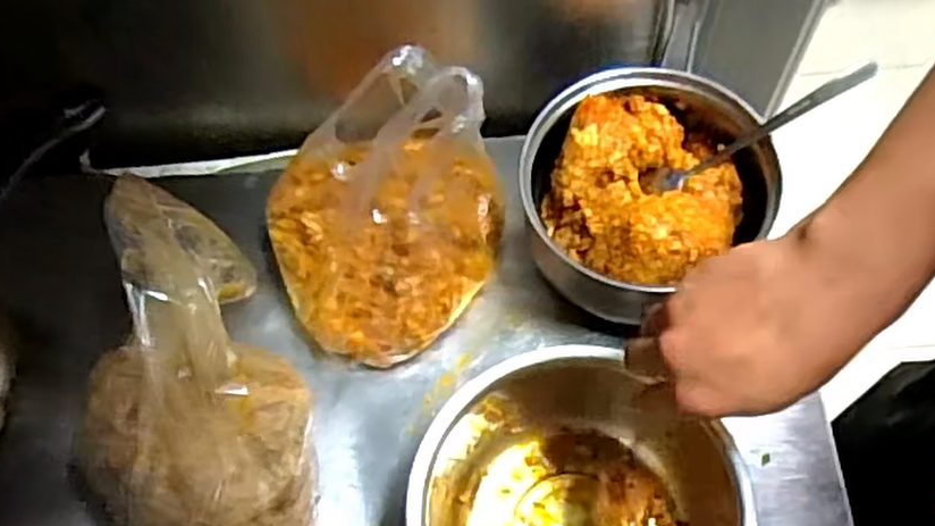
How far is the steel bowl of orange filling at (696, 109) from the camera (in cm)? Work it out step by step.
Edge pixels: (518, 188), (783, 188)
True size: about 19.9 cm
Apparent size = 783 - 518 = 265 px
Focal length: about 840 px
Depth = focal length * true size / apparent size = 840 * 19.9 / 265 = 63.1 cm
